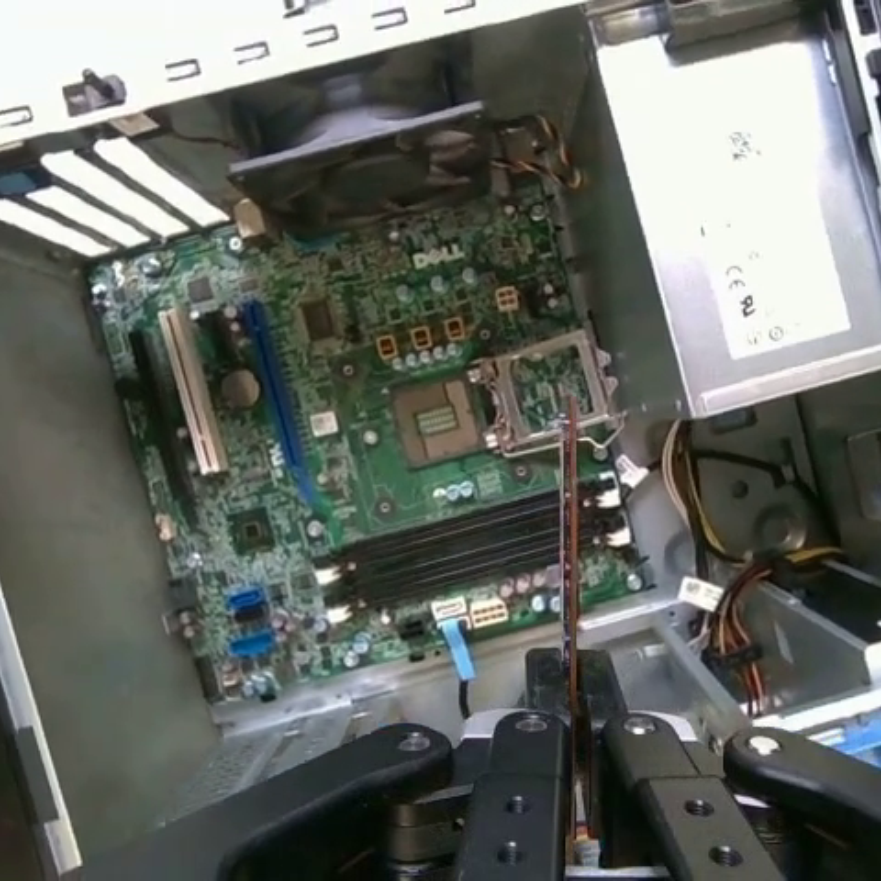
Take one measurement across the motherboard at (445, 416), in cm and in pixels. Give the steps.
Physical size ≈ 24.9 cm
Opposite edges: (147, 486), (608, 379)
Size in the image = √((608 - 147)² + (486 - 379)²) = 473 px
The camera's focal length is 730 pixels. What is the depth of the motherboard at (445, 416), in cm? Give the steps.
Distance = focal length · physical size / size in the image = 730 · 24.9 / 473 = 38.4 cm
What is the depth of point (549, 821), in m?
0.087
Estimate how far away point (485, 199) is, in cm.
38.4
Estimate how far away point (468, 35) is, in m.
0.231
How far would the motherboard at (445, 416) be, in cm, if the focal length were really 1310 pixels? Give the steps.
Distance = focal length · physical size / size in the image = 1310 · 24.9 / 473 = 69.0 cm
